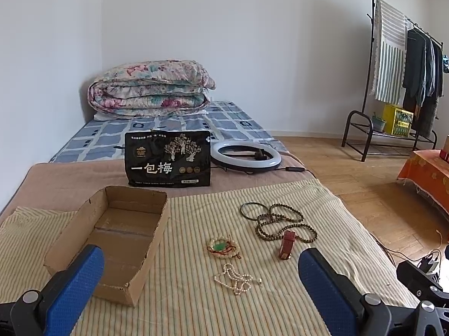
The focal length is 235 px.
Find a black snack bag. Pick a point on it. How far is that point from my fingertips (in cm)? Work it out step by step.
Where the fingertips would meet: pixel (198, 242), depth ≈ 13.1 cm
Black snack bag: pixel (169, 158), depth ≈ 63.1 cm
Forward = object depth - fingertip depth = 63.1 - 13.1 = 50.0 cm
Right of the fingertips ≈ -8.1 cm
Down from the fingertips ≈ -9.5 cm
Total distance = √(forward² + right² + down²) = √(50.0² + (-8.1)² + (-9.5)²) = 51.5 cm
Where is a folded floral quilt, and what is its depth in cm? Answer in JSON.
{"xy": [149, 88], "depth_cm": 125.6}
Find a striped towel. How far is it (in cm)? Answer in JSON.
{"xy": [198, 329], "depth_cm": 30.1}
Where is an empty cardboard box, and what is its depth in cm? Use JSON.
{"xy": [119, 242], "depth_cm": 44.6}
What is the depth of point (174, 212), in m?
0.549
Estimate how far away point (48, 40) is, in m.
0.707
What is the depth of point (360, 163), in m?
1.609
